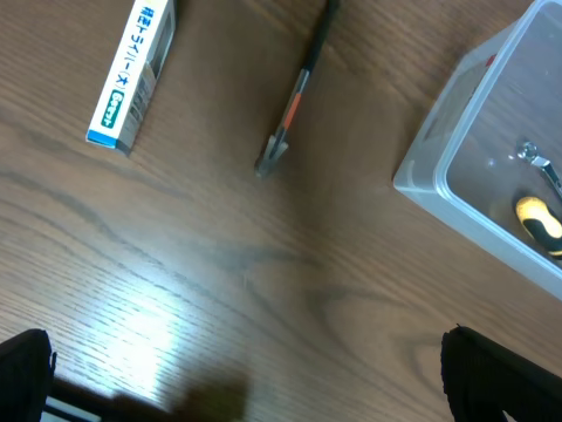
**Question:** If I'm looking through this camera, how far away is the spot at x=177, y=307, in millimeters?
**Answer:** Roughly 351 millimeters.

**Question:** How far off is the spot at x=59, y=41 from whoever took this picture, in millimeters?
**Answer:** The spot at x=59, y=41 sits about 322 millimeters away.

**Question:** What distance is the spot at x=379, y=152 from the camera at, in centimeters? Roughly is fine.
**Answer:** That's 39 centimeters.

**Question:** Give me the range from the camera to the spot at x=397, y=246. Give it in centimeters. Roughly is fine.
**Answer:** I'd say 39 centimeters.

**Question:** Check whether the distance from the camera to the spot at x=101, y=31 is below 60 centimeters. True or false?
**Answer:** true

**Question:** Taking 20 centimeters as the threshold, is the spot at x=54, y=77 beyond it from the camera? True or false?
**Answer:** true

